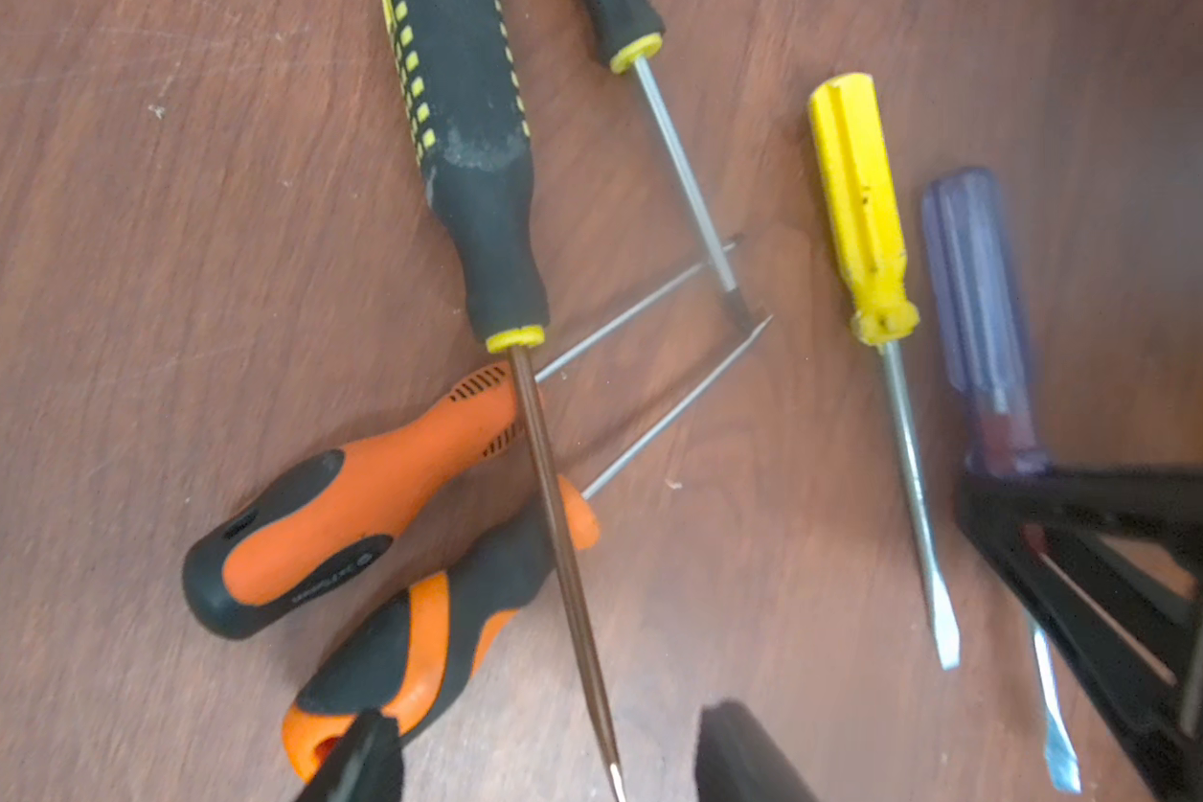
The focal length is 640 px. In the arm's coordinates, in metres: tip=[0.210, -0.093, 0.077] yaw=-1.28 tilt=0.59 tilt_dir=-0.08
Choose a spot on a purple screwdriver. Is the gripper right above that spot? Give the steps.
Purple screwdriver: pixel (963, 207)
Where the gripper would land: (505, 621)
Error right in the picture: about 0.127 m
Error up in the picture: about 0.094 m
Picture right, in the arm's axes = (cos(yaw), sin(yaw)) = (cos(-1.28), sin(-1.28)) = (0.287, -0.958)
Picture up, in the arm's axes = (-sin(yaw), cos(yaw)) = (0.958, 0.287)
Move = error right * picture right + error up * picture up = 0.127 * (0.287, -0.958) + 0.094 * (0.958, 0.287) = (0.127, -0.095) m
Goal = tip + move = (0.210, -0.093) + (0.127, -0.095) = (0.337, -0.188) m
Length of the move = sqrt(0.127^2 + (-0.095)^2) = 0.159 m
Lined up (within 0.02 m)? 0.159 >= 0.02, so no
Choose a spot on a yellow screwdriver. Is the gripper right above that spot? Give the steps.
Yellow screwdriver: pixel (848, 126)
Where the gripper would land: (505, 621)
Error right in the picture: about 0.091 m
Error up in the picture: about 0.113 m
Picture right, in the arm's axes = (cos(yaw), sin(yaw)) = (cos(-1.28), sin(-1.28)) = (0.287, -0.958)
Picture up, in the arm's axes = (-sin(yaw), cos(yaw)) = (0.958, 0.287)
Move = error right * picture right + error up * picture up = 0.091 * (0.287, -0.958) + 0.113 * (0.958, 0.287) = (0.134, -0.055) m
Goal = tip + move = (0.210, -0.093) + (0.134, -0.055) = (0.344, -0.148) m
Length of the move = sqrt(0.134^2 + (-0.055)^2) = 0.145 m
Lined up (within 0.02 m)? 0.145 >= 0.02, so no
